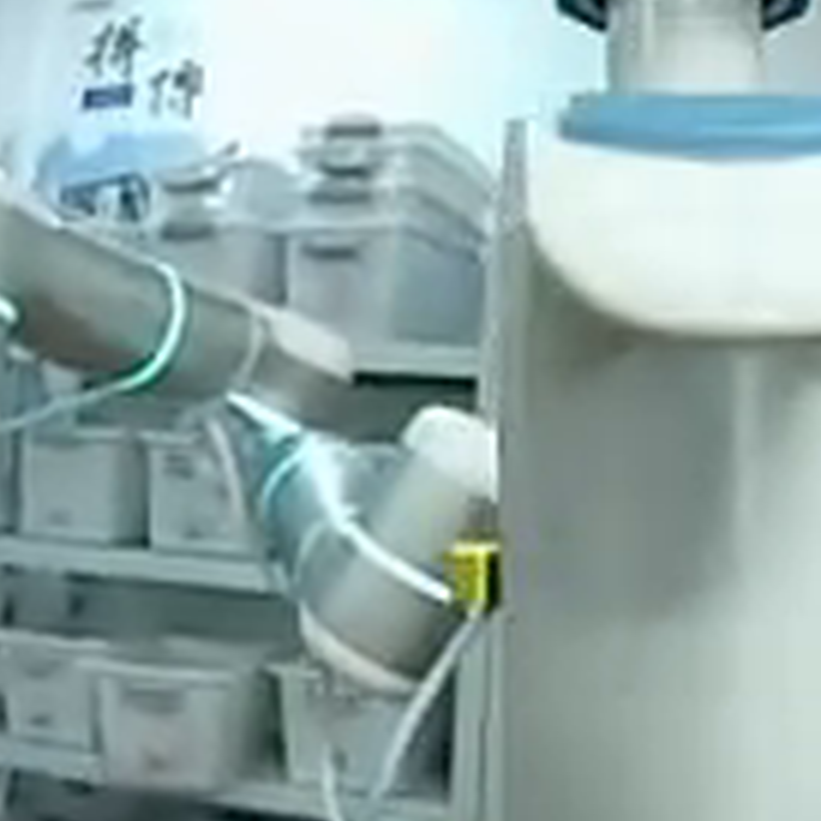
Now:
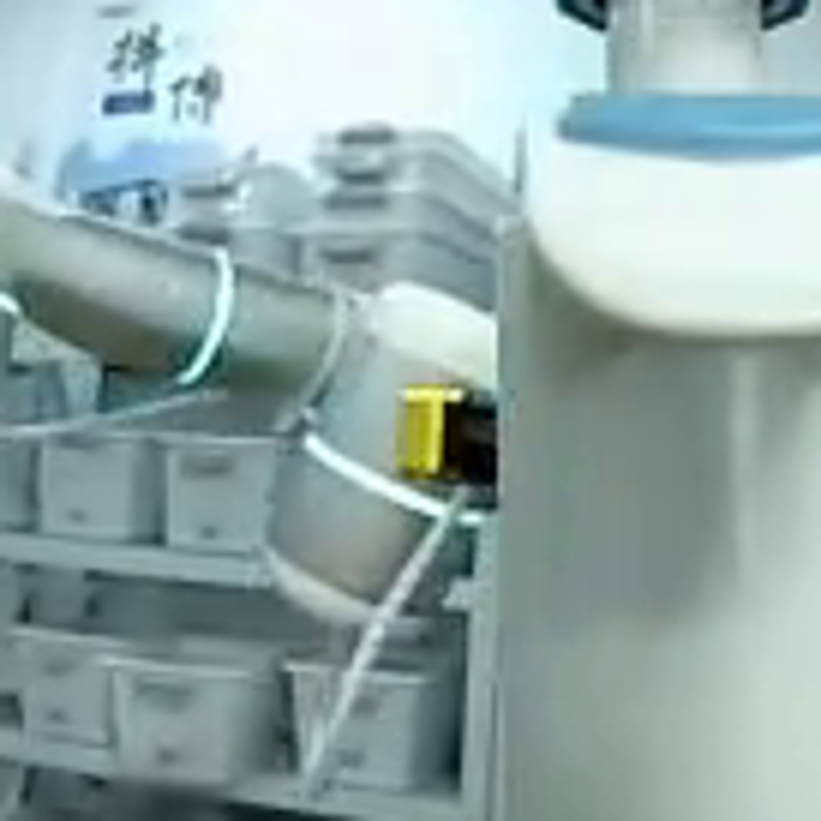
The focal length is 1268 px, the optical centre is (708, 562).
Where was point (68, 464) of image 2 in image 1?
[50, 465]
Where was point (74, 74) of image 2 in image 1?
[53, 69]
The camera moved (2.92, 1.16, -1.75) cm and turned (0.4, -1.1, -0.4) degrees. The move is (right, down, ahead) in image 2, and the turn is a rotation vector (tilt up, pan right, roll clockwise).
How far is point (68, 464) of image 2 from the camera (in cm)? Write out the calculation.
In image 1: (50, 465)
Lens distortion: too large to triangulate
Depth ≈ 239.5 cm
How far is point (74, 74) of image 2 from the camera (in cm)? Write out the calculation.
In image 1: (53, 69)
Lens distortion: too large to triangulate
Depth ≈ 287.6 cm
